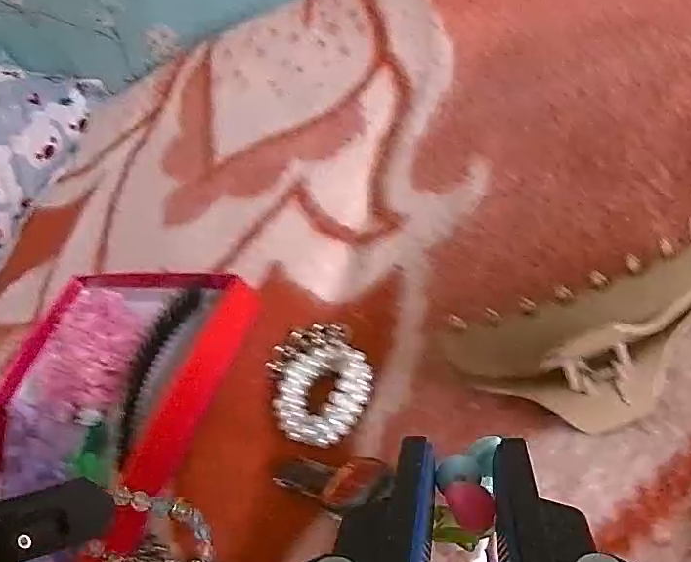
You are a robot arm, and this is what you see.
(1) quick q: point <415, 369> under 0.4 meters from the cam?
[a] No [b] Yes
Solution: [b] Yes
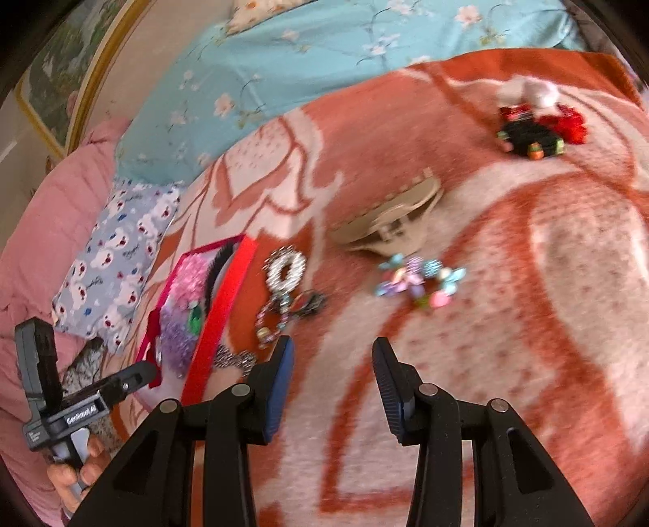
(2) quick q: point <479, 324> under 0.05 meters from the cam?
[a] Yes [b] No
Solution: [b] No
